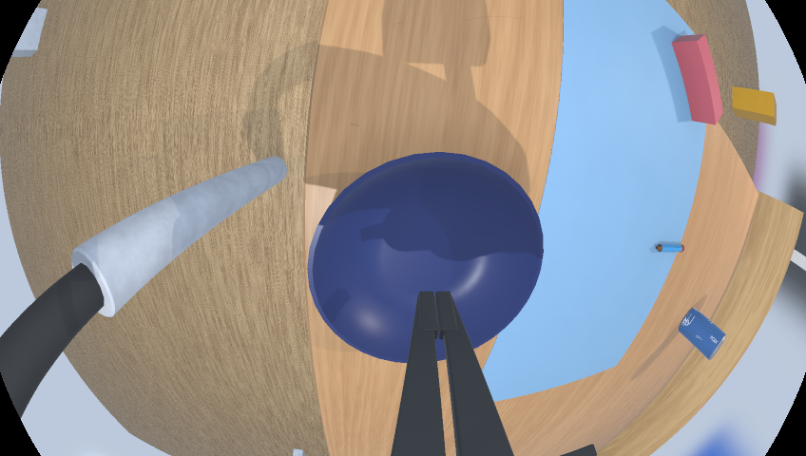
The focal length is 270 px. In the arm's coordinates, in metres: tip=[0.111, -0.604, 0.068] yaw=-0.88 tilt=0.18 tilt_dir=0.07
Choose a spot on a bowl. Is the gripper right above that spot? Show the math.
Bowl: at (424, 248)
Where the gripper would land: (420, 258)
Gap right in the image ≈ 0.002 m
Gap up in the image ≈ 0.007 m
Image right, in the arm's axes = (cos(yaw), sin(yaw)) = (cos(-0.88), sin(-0.88)) = (0.637, -0.771)
Image up, in the arm's axes = (-sin(yaw), cos(yaw)) = (0.771, 0.637)
Move = gap right * image right + gap up * image up = 0.002 * (0.637, -0.771) + 0.007 * (0.771, 0.637) = (0.007, 0.003) m
New position = tip + move = (0.111, -0.604) + (0.007, 0.003) = (0.118, -0.601) m
Length of the move = sqrt(0.007^2 + 0.003^2) = 0.008 m
Lined up (within 0.02 m)? 0.008 < 0.02, so yes
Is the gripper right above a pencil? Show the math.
Pencil: at (670, 248)
Where the gripper would land: (420, 258)
Gap right in the image ≈ 0.329 m
Gap up in the image ≈ -0.014 m, ignoring height (the point only appears above the landing spot because of the viewpoint)
Image right, in the arm's axes = (cos(yaw), sin(yaw)) = (cos(-0.88), sin(-0.88)) = (0.637, -0.771)
Image up, in the arm's axes = (-sin(yaw), cos(yaw)) = (0.771, 0.637)
Move = gap right * image right + gap up * image up = 0.329 * (0.637, -0.771) + (-0.014) * (0.771, 0.637) = (0.199, -0.263) m
New position = tip + move = (0.111, -0.604) + (0.199, -0.263) = (0.310, -0.867) m
Length of the move = sqrt(0.199^2 + (-0.263)^2) = 0.330 m
Lined up (within 0.02 m)? 0.330 >= 0.02, so no
